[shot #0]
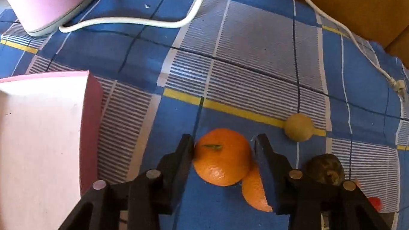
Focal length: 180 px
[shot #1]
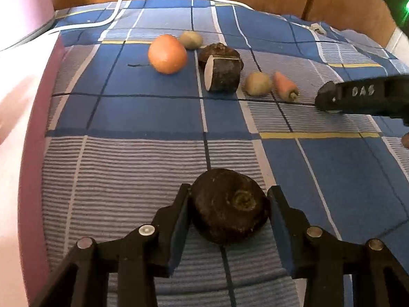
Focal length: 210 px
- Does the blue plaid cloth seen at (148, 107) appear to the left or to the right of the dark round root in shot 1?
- left
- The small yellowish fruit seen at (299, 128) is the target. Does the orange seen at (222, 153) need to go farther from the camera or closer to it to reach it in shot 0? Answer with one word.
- farther
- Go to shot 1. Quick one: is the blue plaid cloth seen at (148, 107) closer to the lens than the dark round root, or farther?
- farther
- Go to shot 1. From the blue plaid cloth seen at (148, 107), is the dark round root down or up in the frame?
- down
